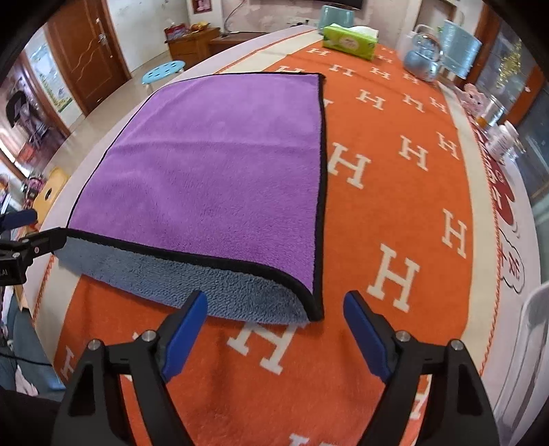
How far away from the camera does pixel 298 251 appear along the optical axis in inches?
6.33

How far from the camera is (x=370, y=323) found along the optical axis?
0.084 metres

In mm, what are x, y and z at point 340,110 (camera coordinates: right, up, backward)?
(88, 170, -240)

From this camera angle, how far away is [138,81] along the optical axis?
70.41 inches

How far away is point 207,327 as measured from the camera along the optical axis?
5.55 inches

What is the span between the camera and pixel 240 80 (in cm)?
26.1

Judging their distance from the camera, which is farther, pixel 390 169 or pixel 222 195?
pixel 390 169

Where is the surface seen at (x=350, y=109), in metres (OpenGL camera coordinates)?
(0.105, 0.176, -0.243)

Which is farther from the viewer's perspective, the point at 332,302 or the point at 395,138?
the point at 395,138

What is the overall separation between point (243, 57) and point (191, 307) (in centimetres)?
46.5

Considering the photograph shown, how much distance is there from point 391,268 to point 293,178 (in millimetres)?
119

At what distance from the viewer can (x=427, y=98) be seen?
0.983ft

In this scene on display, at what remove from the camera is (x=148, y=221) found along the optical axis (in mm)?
167

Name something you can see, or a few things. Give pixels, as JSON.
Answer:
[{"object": "green tissue box", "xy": [349, 43]}, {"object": "silver kettle", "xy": [422, 58]}]

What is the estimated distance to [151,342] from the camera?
0.065m

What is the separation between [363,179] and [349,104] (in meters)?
0.147

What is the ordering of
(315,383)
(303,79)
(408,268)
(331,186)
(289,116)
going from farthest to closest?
1. (303,79)
2. (289,116)
3. (331,186)
4. (408,268)
5. (315,383)

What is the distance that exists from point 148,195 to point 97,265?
0.086 metres
